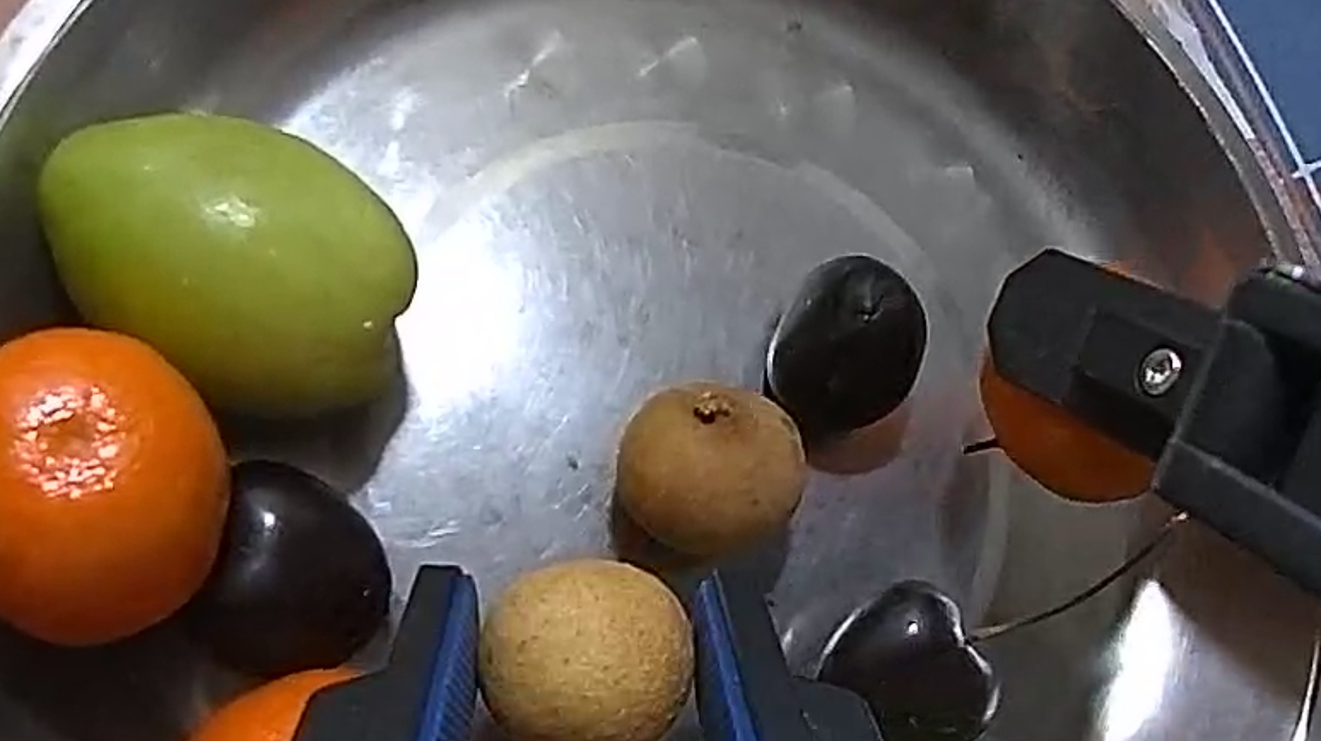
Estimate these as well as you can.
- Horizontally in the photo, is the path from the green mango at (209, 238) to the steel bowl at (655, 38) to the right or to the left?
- right
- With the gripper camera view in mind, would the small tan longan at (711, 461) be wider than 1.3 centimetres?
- yes
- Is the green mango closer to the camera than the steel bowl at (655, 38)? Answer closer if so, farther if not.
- closer
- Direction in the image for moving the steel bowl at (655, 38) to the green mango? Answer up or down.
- down
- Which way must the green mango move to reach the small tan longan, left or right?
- right
